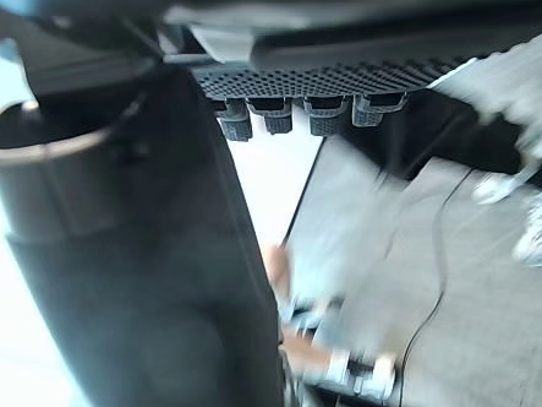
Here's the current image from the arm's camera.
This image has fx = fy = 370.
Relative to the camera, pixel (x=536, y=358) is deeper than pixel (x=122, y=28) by 0.735 metres.
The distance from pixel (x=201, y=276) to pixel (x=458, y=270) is 1.248 metres.
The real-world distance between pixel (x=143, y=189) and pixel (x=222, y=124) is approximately 0.068 metres.
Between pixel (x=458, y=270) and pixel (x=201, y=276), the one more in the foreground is pixel (x=201, y=276).
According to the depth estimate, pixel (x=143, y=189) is 0.058 metres from the camera.
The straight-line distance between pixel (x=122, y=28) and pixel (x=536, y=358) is 1.022 metres.
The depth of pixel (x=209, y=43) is 0.055 metres.
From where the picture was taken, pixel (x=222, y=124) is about 0.122 metres away.
